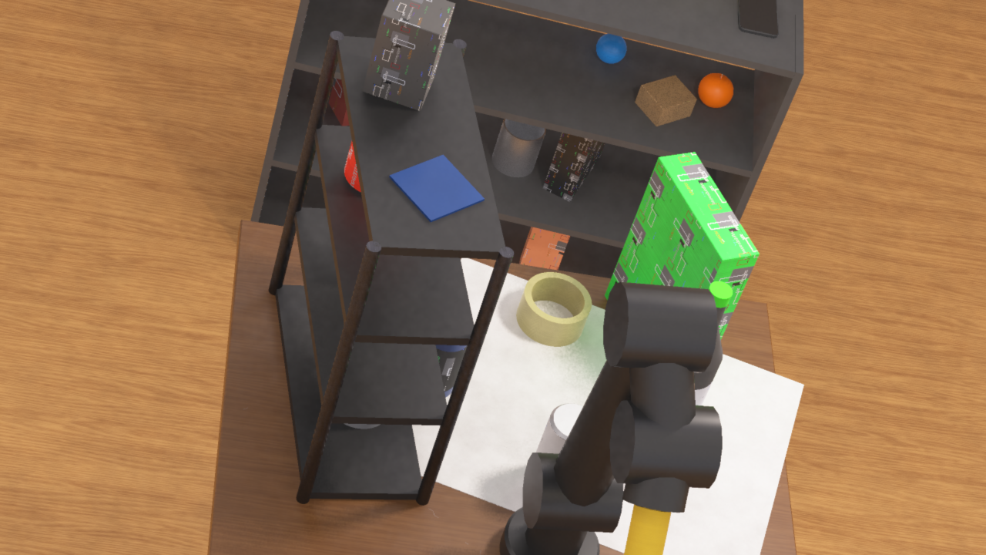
Could you check if the tile at (437, 188) is closer to the camera than 1 m? Write 1 for yes and 0 for no.
Answer:
0
how far apart the tile at (437, 188) and the box at (407, 50)
I need it in meters.
Answer:
0.17
the spot at pixel (292, 67) or the box at (407, 50) nearer to camera
Answer:
box at (407, 50)
What's the distance between the spot at pixel (721, 264) and the spot at pixel (585, 48)? I need it in meters.
Answer:
1.43
Under 10 m from the camera, the spot at pixel (35, 258)? Write 1 for yes and 0 for no.
Answer:
1
From where this photo was taken, how far away is the spot at pixel (380, 68)? I need it in meters.
Answer:
2.81
Which is farther from the spot the photo was taken from, the spot at pixel (344, 406) or the spot at pixel (585, 48)?
Answer:
spot at pixel (585, 48)
Depth reading at the spot at pixel (626, 244)? I need it in meters.
Answer:
3.28
